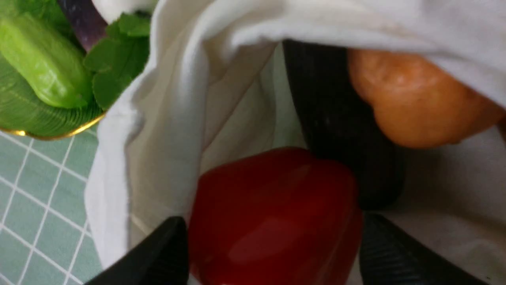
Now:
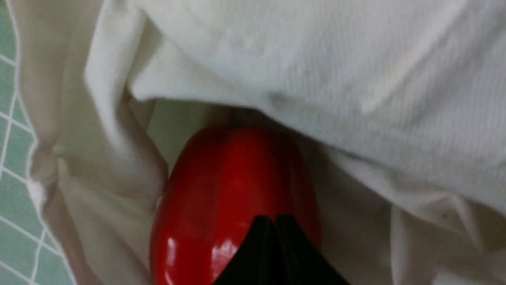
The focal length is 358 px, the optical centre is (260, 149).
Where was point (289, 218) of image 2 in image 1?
on the gripper
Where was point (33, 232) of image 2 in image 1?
out of view
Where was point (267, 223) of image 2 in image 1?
on the gripper
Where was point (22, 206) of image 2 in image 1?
out of view
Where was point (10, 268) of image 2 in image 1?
out of view
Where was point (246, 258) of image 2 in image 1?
on the gripper
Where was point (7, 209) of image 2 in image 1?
out of view
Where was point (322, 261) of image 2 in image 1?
on the gripper
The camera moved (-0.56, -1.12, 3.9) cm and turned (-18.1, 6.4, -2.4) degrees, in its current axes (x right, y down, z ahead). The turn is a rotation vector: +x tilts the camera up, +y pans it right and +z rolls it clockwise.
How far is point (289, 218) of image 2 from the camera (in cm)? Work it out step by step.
In image 1: it moves with the camera, so can't triangulate
Depth by eye ~ 11.1 cm
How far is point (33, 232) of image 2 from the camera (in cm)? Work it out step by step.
In image 1: out of view, so can't triangulate
Depth by eye ~ 29.3 cm
